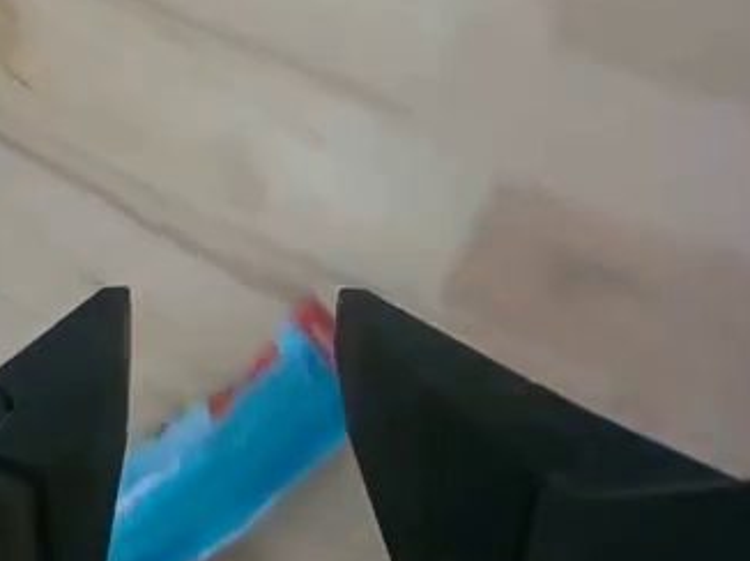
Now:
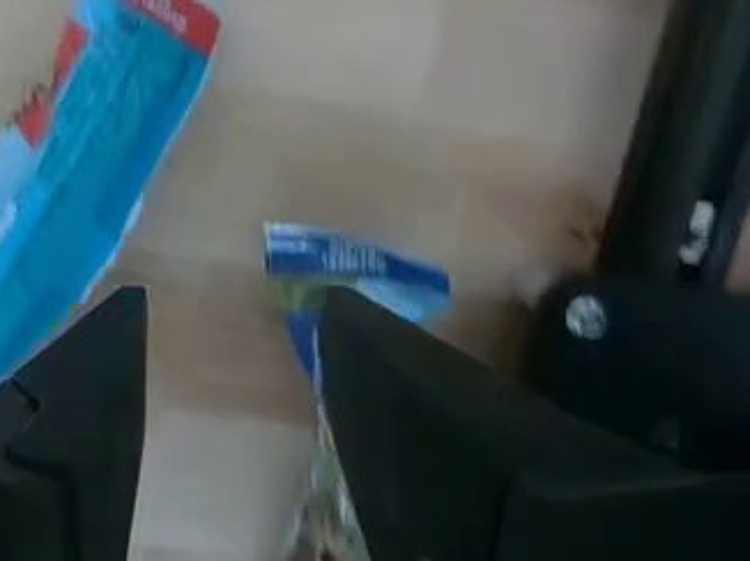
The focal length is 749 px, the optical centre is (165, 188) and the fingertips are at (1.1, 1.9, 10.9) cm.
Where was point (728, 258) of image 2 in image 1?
out of view
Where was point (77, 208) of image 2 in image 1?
[225, 481]
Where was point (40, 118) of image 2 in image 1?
[226, 404]
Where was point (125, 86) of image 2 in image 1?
[291, 405]
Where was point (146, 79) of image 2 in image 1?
[308, 407]
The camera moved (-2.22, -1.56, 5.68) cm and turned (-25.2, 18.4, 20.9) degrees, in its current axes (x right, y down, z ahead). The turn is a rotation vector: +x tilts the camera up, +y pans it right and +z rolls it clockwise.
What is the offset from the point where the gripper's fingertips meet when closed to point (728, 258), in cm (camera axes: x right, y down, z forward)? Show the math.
Same point in image 1: out of view, so can't triangulate
Estimated depth ~ 18.3 cm
Right of the camera = (x - centre x) * depth / focal length = (728 - 165) * 18.3 / 749 = 13.8 cm
Down from the camera = (y - centre y) * depth / focal length = (258 - 188) * 18.3 / 749 = 1.7 cm
From the fingertips = (right, down, depth) - fingertips = (13.8, 1.7, 18.3) - (1.1, 1.9, 10.9) = (12.7, -0.2, 7.4) cm
Would the fingertips close on that exact spot? no
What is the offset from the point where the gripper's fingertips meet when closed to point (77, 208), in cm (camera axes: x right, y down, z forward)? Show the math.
Same point in image 1: (225, 481)
Lens distortion: small
Without the rotation = (225, 481) rotated by (25.2, -18.4, -20.9) degrees = (24, 149)
Parallax in y = 149 - 208 = -59 px
Pixels from centre = 149 - 188 = -39 px
Depth = (focal length * move down - pixels from centre * move ahead) / parallax = (749 * (-1.56) - (-39) * 5.68) / (-59) = (-1168.44 - (-221.52)) / (-59) = -946.92 / (-59) = 16.0 cm
Right of the camera = (x - centre x) * depth / focal length = (77 - 165) * 16.0 / 749 = -1.9 cm
Down from the camera = (y - centre y) * depth / focal length = (208 - 188) * 16.0 / 749 = 0.4 cm
From the fingertips = (right, down, depth) - fingertips = (-1.9, 0.4, 16.0) - (1.1, 1.9, 10.9) = (-3.0, -1.5, 5.1) cm
Would the fingertips close on that exact spot? no
